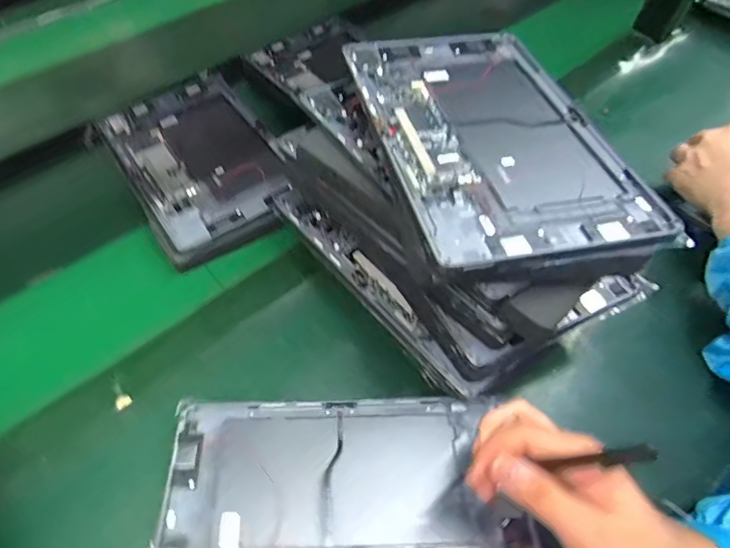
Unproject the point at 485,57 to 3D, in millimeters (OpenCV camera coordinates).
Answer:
(105, -191, 430)

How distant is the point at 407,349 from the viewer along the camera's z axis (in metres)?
0.389

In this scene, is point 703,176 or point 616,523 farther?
point 703,176

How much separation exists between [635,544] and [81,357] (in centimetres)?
50.4

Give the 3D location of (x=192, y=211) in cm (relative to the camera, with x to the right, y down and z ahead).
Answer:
(-18.2, -6.6, 48.4)

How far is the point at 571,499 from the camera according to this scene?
269 millimetres

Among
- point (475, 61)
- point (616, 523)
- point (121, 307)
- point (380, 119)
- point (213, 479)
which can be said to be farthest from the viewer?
point (121, 307)

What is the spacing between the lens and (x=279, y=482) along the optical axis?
33.9cm

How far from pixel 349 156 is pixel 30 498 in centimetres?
36.0

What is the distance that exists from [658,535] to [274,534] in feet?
0.752

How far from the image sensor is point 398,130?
36.3 cm

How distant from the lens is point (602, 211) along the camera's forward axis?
324mm

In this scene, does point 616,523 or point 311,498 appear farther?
point 311,498

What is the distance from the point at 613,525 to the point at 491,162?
23.6cm

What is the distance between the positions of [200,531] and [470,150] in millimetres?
331

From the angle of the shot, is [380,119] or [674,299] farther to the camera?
[674,299]

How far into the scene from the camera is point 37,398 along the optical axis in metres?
0.448

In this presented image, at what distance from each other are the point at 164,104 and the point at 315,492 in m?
0.502

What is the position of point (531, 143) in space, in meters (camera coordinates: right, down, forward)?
(0.123, -0.098, 0.367)

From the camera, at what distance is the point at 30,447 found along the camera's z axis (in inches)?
13.46

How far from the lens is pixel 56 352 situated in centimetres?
46.9

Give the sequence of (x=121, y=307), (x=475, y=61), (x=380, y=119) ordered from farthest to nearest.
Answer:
(x=121, y=307), (x=475, y=61), (x=380, y=119)

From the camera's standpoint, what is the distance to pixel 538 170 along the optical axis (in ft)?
1.128
